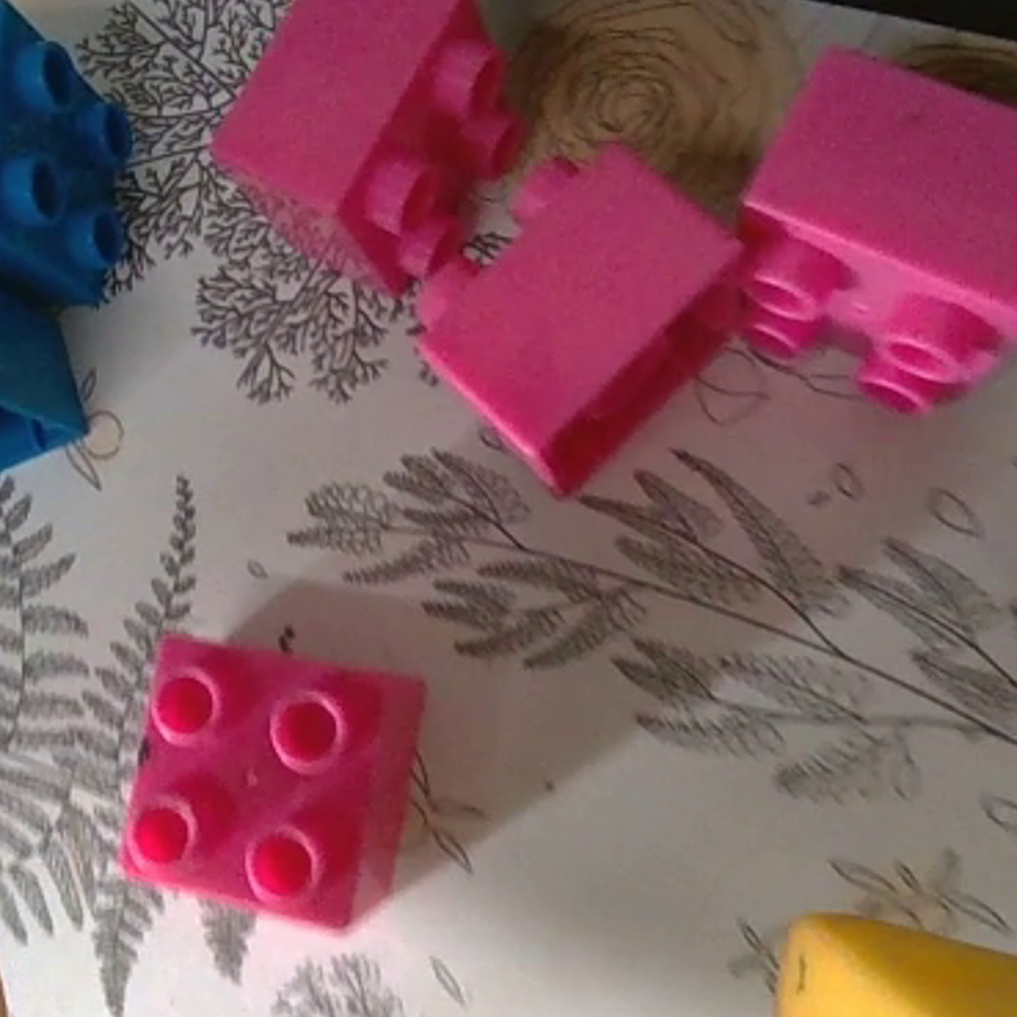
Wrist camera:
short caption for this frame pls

Toy bricks on a botanical-print surface

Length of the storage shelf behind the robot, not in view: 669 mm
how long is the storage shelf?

The storage shelf is 669 mm long.

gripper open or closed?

Can't tell, no clear view of the gripper

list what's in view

Four pink toy bricks, some blue toy bricks and part of a yellow object on a white surface printed with plants.

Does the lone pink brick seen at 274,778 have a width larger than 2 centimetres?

yes

